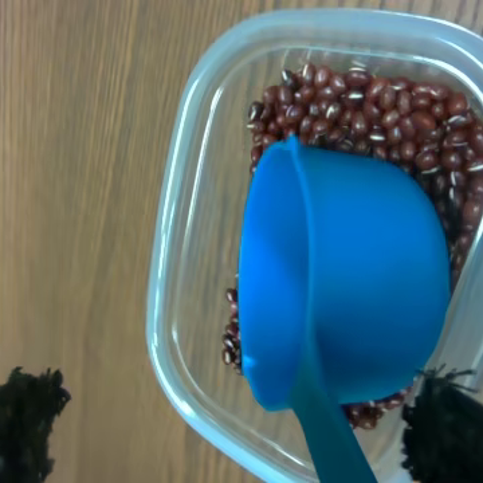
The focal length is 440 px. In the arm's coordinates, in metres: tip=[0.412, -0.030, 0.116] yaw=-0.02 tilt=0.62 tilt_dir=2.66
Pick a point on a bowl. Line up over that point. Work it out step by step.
Bowl: at (419, 47)
Where the gripper would land: (387, 278)
Error right in the image ≈ 0.021 m
Error up in the image ≈ 0.082 m
Image right, in the arm's axes = (cos(yaw), sin(yaw)) = (cos(-0.02), sin(-0.02)) = (1.000, -0.020)
Image up, in the arm's axes = (-sin(yaw), cos(yaw)) = (0.020, 1.000)
Move = error right * image right + error up * image up = 0.021 * (1.000, -0.020) + 0.082 * (0.020, 1.000) = (0.023, 0.082) m
Target = tip + move = (0.412, -0.030) + (0.023, 0.082) = (0.435, 0.052) m
Distance to move = sqrt(0.023^2 + 0.082^2) = 0.085 m
Lined up to begin with (within 0.02 m)? 0.085 >= 0.02, so no
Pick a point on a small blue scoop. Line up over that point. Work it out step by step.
Small blue scoop: at (344, 266)
Where the gripper would land: (387, 278)
Error right in the image ≈ 0.013 m (measured parallel to the ground, though from here the point appears left of the landing spot)
Error up in the image ≈ 0.026 m
Image right, in the arm's axes = (cos(yaw), sin(yaw)) = (cos(-0.02), sin(-0.02)) = (1.000, -0.020)
Image up, in the arm's axes = (-sin(yaw), cos(yaw)) = (0.020, 1.000)
Move = error right * image right + error up * image up = 0.013 * (1.000, -0.020) + 0.026 * (0.020, 1.000) = (0.014, 0.026) m
Target = tip + move = (0.412, -0.030) + (0.014, 0.026) = (0.426, -0.004) m
Distance to move = sqrt(0.014^2 + 0.026^2) = 0.030 m
Lined up to begin with (within 0.02 m)? 0.030 >= 0.02, so no
